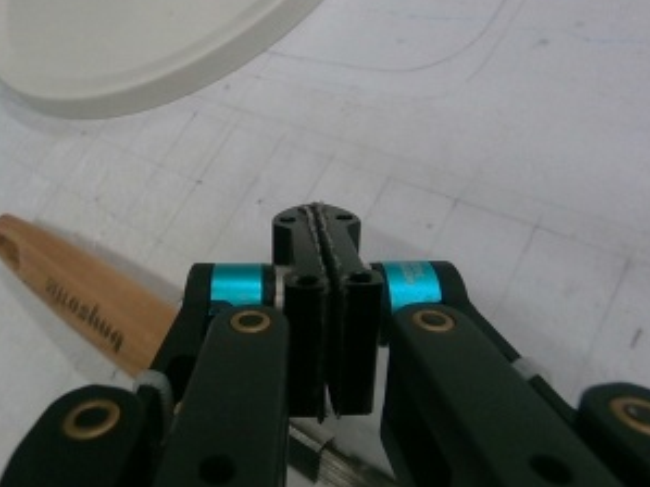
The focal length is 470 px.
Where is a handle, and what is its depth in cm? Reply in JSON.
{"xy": [85, 294], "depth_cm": 14.3}
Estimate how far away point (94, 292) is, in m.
0.142
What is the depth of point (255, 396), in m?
0.055
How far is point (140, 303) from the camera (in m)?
0.131
